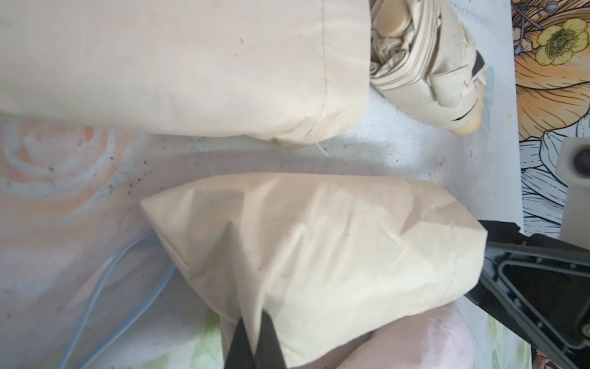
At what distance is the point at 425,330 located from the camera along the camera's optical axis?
0.187 metres

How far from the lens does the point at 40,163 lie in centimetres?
7.7

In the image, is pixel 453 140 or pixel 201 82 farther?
pixel 453 140

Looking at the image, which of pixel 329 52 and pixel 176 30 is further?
pixel 329 52

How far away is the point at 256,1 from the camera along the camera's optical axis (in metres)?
0.098

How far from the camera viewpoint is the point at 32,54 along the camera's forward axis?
55 millimetres

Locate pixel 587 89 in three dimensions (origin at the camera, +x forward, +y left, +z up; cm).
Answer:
(49.3, -42.9, 13.4)

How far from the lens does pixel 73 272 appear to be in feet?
0.276

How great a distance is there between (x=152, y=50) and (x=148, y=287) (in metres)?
0.075

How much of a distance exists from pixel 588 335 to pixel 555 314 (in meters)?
0.015

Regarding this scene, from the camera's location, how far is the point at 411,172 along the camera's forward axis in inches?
9.47

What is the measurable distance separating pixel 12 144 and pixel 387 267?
0.127m

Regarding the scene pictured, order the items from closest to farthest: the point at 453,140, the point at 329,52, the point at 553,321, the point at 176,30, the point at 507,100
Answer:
the point at 176,30, the point at 329,52, the point at 553,321, the point at 453,140, the point at 507,100

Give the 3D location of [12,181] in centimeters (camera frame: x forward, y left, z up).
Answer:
(7.3, 8.0, 0.1)

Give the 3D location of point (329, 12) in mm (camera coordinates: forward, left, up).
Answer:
(123, -14, 68)

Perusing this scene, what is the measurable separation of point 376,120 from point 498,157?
0.277m

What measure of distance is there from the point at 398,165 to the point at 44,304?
0.701 feet

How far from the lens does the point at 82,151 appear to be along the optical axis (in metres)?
0.085

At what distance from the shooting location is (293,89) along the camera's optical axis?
0.364 feet

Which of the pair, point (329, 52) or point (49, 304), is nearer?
point (49, 304)

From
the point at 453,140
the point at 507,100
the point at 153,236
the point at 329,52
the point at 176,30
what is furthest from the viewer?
the point at 507,100

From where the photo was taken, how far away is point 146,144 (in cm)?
9.9

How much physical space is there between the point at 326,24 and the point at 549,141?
56.7cm
